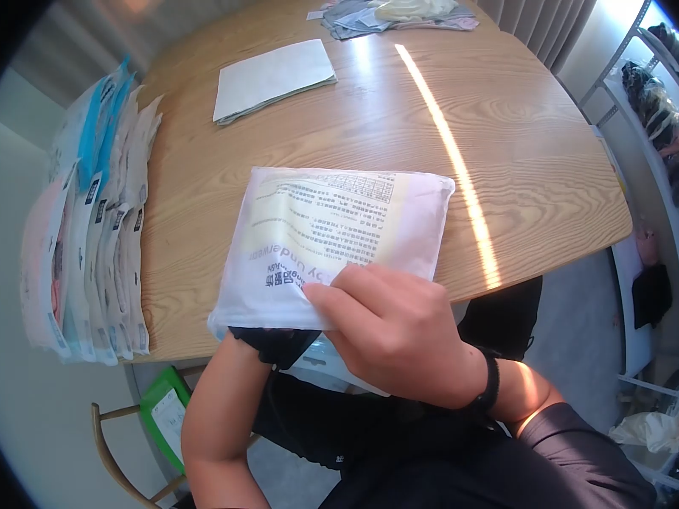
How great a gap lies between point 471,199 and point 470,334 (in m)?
0.497

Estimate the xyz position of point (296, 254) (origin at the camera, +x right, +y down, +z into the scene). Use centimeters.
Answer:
(-3.6, 0.0, 21.5)

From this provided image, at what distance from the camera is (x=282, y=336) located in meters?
0.235

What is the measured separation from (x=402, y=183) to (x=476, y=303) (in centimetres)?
52.6

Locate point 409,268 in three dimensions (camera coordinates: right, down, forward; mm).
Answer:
(67, 13, 246)

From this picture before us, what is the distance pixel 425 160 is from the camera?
0.345m

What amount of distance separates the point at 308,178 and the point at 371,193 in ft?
0.228

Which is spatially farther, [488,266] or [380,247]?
[488,266]

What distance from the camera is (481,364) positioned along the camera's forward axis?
17.5 centimetres

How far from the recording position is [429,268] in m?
0.258

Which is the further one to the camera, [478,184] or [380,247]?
[478,184]

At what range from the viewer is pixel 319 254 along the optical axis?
0.227 m

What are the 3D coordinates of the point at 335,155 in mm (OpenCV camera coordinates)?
(-7, -147, 370)

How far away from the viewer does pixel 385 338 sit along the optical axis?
0.446ft

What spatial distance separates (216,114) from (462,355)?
0.553 metres

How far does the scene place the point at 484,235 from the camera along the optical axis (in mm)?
312

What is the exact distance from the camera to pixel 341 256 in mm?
227

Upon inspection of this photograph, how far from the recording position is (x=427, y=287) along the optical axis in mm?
162

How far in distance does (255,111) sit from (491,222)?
0.444 m

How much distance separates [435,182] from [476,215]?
0.086 m
